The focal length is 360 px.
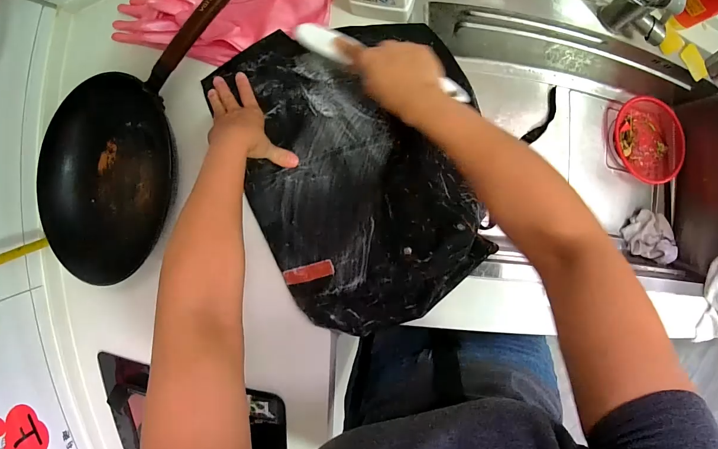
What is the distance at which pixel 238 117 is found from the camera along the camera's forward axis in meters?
0.428

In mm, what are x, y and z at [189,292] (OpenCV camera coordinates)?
(-132, 51, 258)

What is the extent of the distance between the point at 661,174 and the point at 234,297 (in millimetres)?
833

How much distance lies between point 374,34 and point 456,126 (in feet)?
0.642

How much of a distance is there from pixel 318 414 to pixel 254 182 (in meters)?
0.368

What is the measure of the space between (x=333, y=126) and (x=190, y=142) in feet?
0.688

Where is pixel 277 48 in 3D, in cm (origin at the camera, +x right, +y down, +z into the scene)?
(-10.9, -25.1, 45.8)

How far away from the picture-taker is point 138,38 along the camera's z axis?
45.7cm

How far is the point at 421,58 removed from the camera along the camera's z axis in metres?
0.356

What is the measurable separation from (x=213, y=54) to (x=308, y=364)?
0.483 metres

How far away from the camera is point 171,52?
15.73 inches

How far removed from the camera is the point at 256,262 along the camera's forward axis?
1.618 feet

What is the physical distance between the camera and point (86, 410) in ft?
1.899

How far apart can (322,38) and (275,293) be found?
0.356 m

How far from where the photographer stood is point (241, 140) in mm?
379

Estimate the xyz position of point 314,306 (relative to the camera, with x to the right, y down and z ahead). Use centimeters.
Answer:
(-6.0, 11.1, 47.9)

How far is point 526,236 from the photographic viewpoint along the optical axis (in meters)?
0.284

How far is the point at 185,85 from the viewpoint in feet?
1.613
